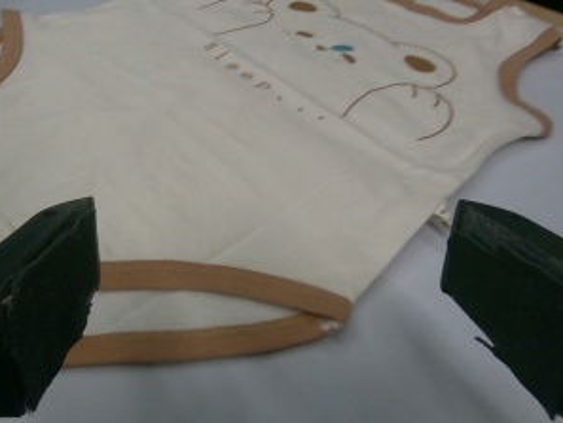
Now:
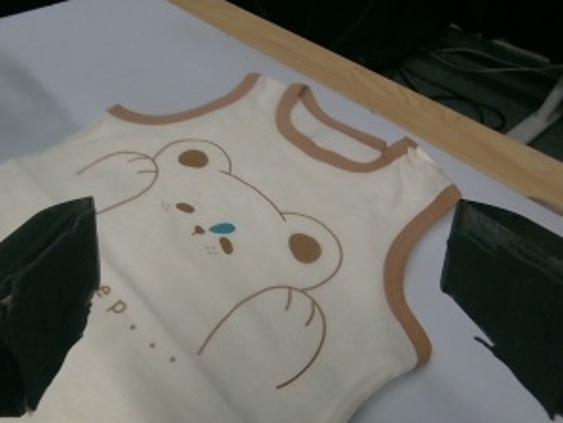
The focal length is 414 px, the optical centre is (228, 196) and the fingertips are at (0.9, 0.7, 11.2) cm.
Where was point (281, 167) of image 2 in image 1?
[385, 16]
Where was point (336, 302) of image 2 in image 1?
[458, 95]
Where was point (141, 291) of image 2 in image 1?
[280, 76]
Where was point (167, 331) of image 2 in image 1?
[312, 101]
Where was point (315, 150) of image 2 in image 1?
[414, 6]
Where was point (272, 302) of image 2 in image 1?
[399, 92]
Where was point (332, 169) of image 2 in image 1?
[433, 20]
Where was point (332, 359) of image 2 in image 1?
[464, 124]
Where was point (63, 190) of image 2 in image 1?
[190, 16]
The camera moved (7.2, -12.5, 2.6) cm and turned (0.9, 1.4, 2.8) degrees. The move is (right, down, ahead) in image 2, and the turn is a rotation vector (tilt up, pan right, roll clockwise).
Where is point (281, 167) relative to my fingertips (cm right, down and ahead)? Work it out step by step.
Same point in image 1: (385, 16)
Lens distortion: small
Without the rotation = (385, 16) rotated by (-0.9, -1.4, -2.8) degrees = (364, 18)
Disparity in y = 18 − 167 = -149 px
Pixels from centre = 18 − 196 = -178 px
Depth = (focal length × move down − pixels from centre × move ahead) ÷ disparity = (414 × (-12.5) − (-178) × 2.6) ÷ (-149) = (-5175 − (-462.8)) ÷ (-149) = -4712.2 ÷ (-149) = 31.6 cm
Right of the camera = (x − centre x) × depth ÷ focal length = (281 − 228) × 31.6 ÷ 414 = 4.0 cm
Down from the camera = (y − centre y) × depth ÷ focal length = (167 − 196) × 31.6 ÷ 414 = -2.2 cm
Offset = (right, down, depth) − fingertips = (4.0, -2.2, 31.6) − (0.9, 0.7, 11.2) = (3.1, -2.9, 20.4) cm
Between the fingers? no
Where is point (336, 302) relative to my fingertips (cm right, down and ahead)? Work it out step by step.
Same point in image 1: (458, 95)
Lens distortion: small
Without the rotation = (458, 95) rotated by (-0.9, -1.4, -2.8) degrees = (439, 92)
Disparity in y = 92 − 302 = -210 px
Pixels from centre = 92 − 196 = -104 px
Depth = (focal length × move down − pixels from centre × move ahead) ÷ disparity = (414 × (-12.5) − (-104) × 2.6) ÷ (-210) = (-5175 − (-270.4)) ÷ (-210) = -4904.6 ÷ (-210) = 23.4 cm
Right of the camera = (x − centre x) × depth ÷ focal length = (336 − 228) × 23.4 ÷ 414 = 6.1 cm
Down from the camera = (y − centre y) × depth ÷ focal length = (302 − 196) × 23.4 ÷ 414 = 6.0 cm
Offset = (right, down, depth) − fingertips = (6.1, 6.0, 23.4) − (0.9, 0.7, 11.2) = (5.2, 5.3, 12.2) cm
Between the fingers? no
